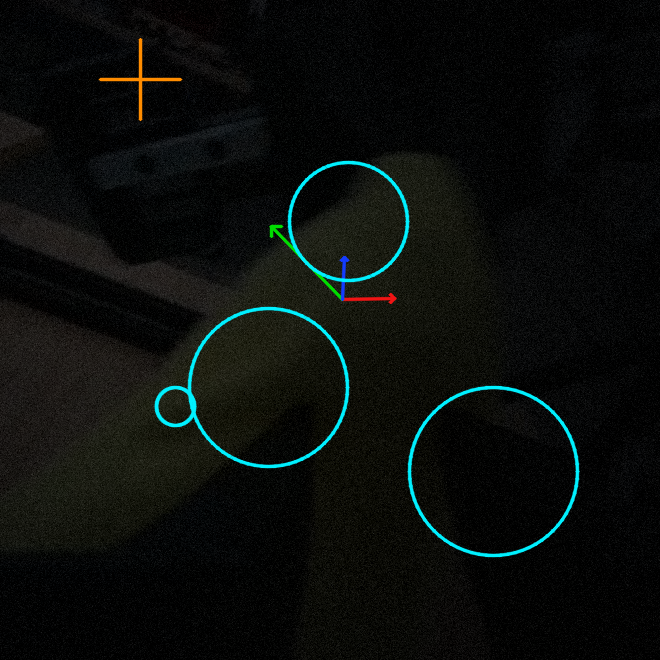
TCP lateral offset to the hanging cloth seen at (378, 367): 0.3 cm to the left
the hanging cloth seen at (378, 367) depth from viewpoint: 10.1 cm
